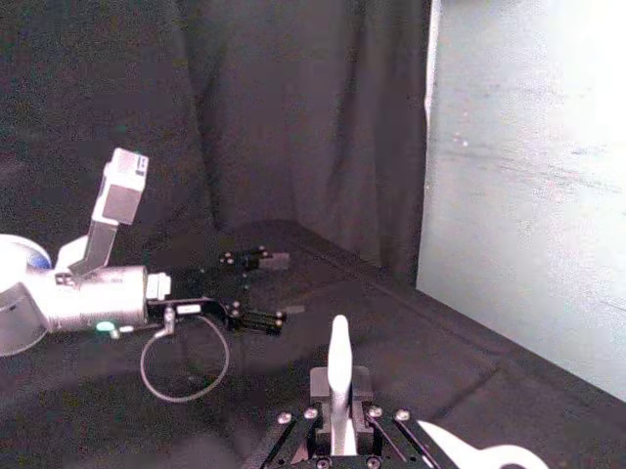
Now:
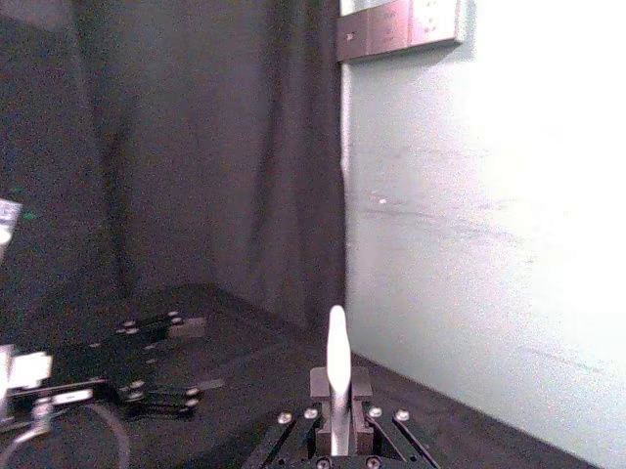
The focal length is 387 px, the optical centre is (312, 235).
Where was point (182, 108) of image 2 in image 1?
[267, 50]
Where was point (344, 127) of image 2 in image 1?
[430, 63]
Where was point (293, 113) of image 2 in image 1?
[377, 50]
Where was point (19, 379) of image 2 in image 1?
[151, 292]
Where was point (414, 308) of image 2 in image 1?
[489, 253]
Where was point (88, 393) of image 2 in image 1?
[200, 307]
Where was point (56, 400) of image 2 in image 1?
[177, 310]
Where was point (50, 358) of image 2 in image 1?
[170, 278]
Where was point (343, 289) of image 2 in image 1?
[419, 230]
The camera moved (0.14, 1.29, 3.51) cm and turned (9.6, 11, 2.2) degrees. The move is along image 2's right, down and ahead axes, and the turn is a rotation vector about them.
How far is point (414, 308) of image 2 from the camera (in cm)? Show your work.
In image 1: (489, 253)
Lens distortion: small
Corrected for the turn = (489, 253) rotated by (-9.6, -11, -2.2) degrees = (410, 311)
Parallax in x = 410 - 414 = -4 px, too small to triangulate
Estimated depth ≈ 80.8 cm
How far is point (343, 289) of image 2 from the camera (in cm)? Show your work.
In image 1: (419, 230)
Lens distortion: small
Corrected for the turn = (419, 230) rotated by (-9.6, -11, -2.2) degrees = (344, 292)
Parallax in y = 292 - 289 = 3 px, too small to triangulate
Estimated depth ≈ 89.9 cm
